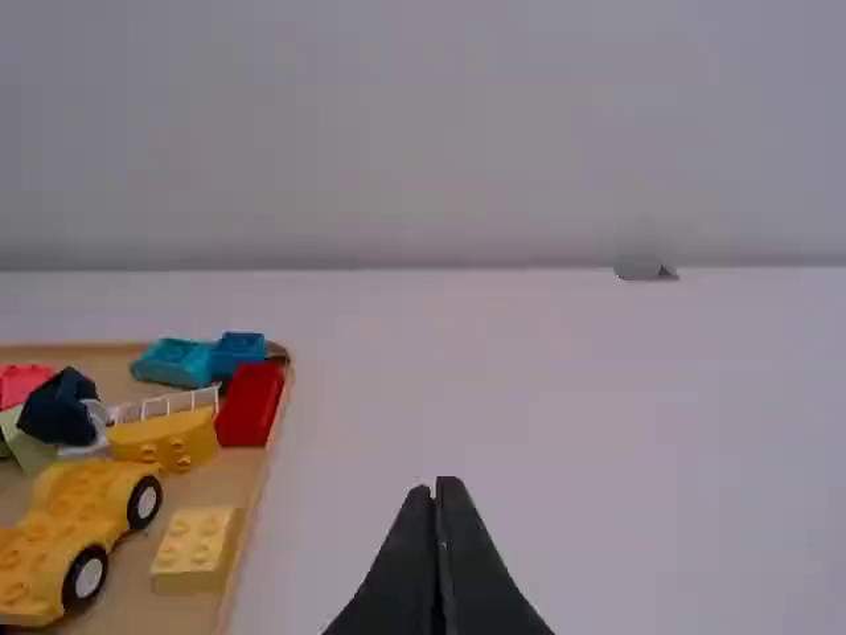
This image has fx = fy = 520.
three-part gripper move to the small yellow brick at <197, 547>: left: 122 mm / down: 146 mm / forward: 115 mm
